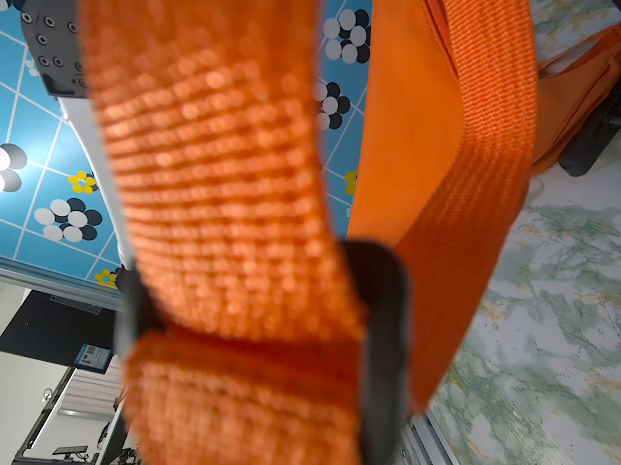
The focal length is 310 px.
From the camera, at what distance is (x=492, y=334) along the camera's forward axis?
422 millimetres

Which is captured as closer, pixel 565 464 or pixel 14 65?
pixel 565 464

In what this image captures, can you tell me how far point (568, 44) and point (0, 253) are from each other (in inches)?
44.03

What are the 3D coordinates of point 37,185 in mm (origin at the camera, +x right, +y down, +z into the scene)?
(-548, -89, 638)

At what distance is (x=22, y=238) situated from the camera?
0.678 m

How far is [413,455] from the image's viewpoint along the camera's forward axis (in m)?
0.461

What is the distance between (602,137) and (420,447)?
45.3 centimetres

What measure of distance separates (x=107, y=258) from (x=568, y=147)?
2.883ft

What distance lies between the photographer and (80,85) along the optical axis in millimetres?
232

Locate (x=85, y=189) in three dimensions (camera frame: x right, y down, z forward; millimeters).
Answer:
(-466, -84, 656)

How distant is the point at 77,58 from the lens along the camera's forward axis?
222 mm

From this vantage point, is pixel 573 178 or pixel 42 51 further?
pixel 573 178

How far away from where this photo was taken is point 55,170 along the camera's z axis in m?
0.631

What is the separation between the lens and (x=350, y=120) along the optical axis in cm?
72.1

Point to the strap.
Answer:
(220,167)

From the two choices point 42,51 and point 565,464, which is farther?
point 565,464

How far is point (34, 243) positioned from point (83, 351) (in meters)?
0.313

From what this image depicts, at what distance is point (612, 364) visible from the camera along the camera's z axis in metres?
0.309
